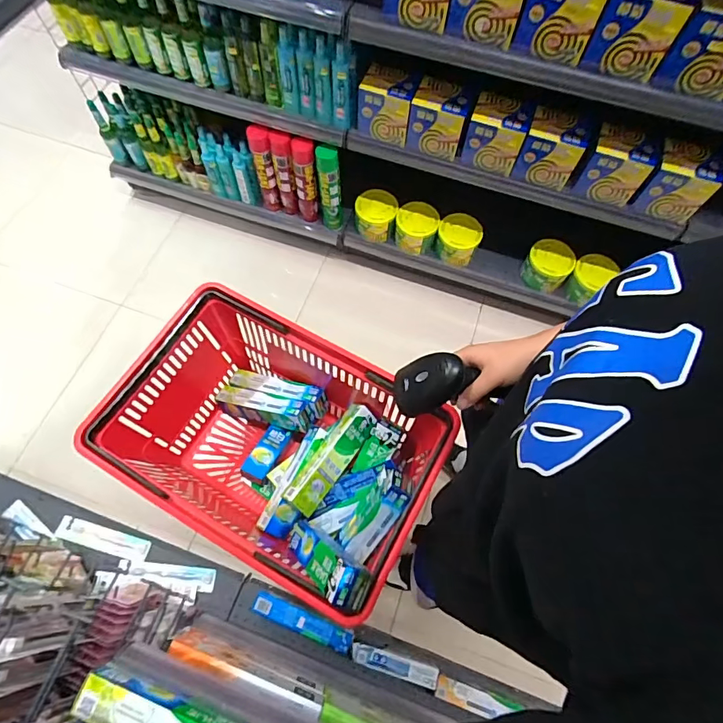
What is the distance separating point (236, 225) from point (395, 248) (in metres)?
0.62

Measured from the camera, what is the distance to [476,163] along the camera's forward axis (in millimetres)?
1123

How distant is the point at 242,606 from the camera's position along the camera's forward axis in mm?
1047

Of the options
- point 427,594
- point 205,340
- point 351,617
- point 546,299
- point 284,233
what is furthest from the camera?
point 284,233

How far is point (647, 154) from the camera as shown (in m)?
0.99

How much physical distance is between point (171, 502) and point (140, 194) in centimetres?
152.5

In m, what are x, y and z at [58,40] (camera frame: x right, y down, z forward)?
(-0.909, -0.961, 1.325)

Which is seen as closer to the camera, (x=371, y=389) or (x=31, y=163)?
(x=371, y=389)

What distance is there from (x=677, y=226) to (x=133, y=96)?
5.246 ft

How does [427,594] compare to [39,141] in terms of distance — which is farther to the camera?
[39,141]

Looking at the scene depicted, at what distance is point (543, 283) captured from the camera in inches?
53.79

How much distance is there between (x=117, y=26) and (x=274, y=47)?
0.45 meters

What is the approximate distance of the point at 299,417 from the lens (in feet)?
2.52

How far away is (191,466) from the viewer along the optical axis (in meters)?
0.83

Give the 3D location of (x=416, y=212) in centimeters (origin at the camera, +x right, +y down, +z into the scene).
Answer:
(17.4, -47.3, 140.8)

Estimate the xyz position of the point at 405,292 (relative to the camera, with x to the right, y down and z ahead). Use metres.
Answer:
(0.159, -0.246, 1.584)

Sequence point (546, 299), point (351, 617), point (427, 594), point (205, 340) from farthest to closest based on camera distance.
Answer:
1. point (546, 299)
2. point (205, 340)
3. point (427, 594)
4. point (351, 617)

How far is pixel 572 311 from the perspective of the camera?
1431mm

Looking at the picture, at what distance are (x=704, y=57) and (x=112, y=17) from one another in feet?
4.42

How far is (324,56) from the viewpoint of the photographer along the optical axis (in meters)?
1.04

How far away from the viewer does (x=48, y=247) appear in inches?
65.86

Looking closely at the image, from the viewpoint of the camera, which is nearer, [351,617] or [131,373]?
[351,617]

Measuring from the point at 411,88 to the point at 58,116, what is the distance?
5.196 feet
